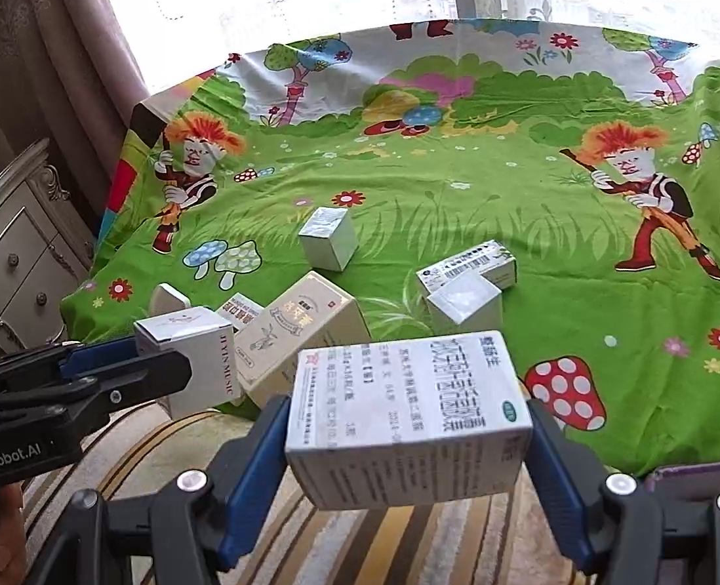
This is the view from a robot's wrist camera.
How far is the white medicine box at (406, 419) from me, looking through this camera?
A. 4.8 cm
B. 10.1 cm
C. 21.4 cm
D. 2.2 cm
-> B
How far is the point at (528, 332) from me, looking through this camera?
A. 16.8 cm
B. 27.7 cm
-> B
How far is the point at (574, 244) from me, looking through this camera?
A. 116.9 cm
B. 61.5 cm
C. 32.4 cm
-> C
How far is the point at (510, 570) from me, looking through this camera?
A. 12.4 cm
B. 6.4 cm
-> A
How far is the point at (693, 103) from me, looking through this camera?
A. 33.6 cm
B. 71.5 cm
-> A
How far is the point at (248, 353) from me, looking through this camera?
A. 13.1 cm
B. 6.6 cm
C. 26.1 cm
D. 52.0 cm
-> C
